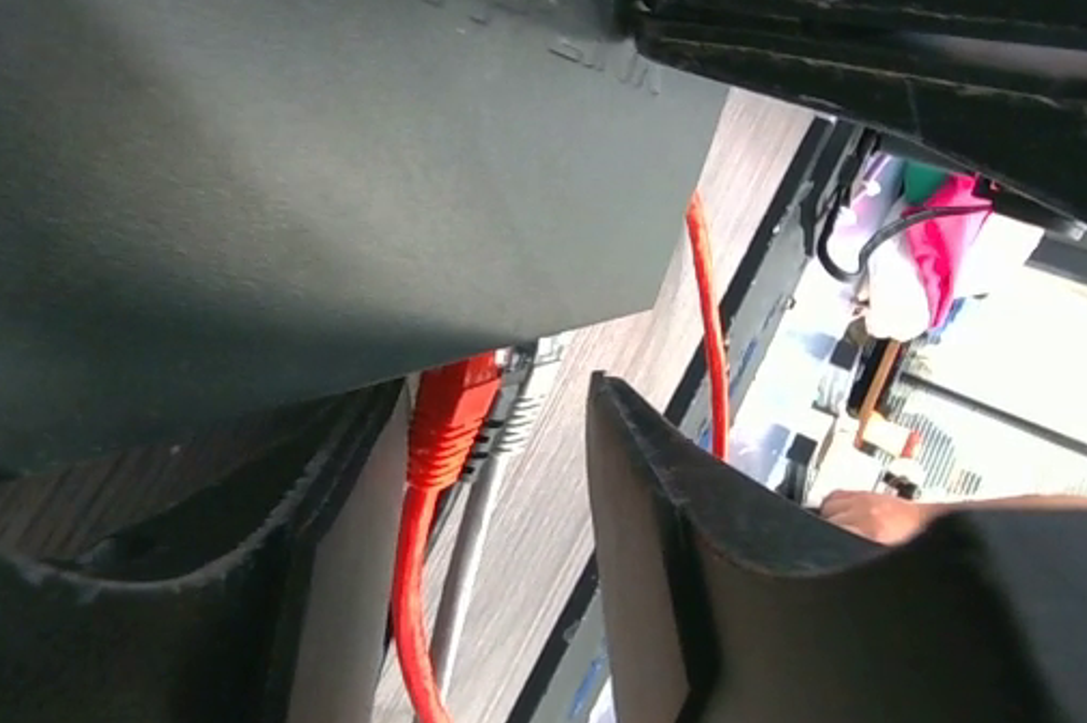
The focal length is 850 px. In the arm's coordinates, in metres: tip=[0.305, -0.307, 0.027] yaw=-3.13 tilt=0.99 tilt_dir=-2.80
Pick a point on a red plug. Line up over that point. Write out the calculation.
Red plug: pixel (450, 418)
Where the gripper would land: (485, 382)
Gap right in the picture ≈ -0.009 m
Gap up in the picture ≈ -0.002 m
Picture right, in the arm's axes = (cos(yaw), sin(yaw)) = (cos(-3.13), sin(-3.13)) = (-1.000, -0.012)
Picture up, in the arm's axes = (-sin(yaw), cos(yaw)) = (0.012, -1.000)
Move = gap right × picture right + gap up × picture up = -0.009 × (-1.000, -0.012) + (-0.002) × (0.012, -1.000) = (0.009, 0.002) m
Goal = tip + move = (0.305, -0.307) + (0.009, 0.002) = (0.314, -0.305) m
Distance to move = √(0.009² + 0.002²) = 0.009 m
Already lined up (within 0.02 m)? 0.009 < 0.02, so yes
